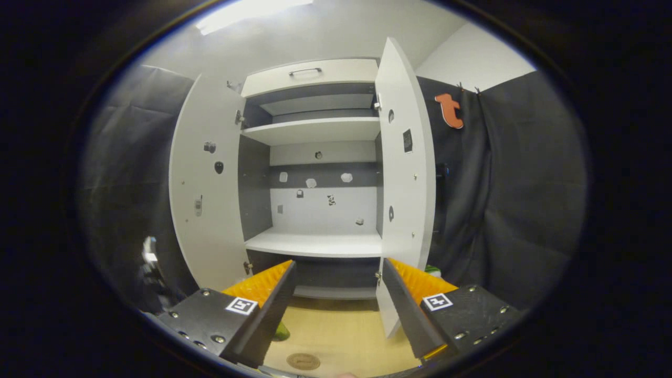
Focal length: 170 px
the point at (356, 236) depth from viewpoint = 26.4 in
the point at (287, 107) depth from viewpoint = 24.8 in
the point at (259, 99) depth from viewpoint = 19.5 in
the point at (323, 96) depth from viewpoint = 21.8 in
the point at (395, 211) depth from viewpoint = 13.8 in
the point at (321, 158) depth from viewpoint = 28.8 in
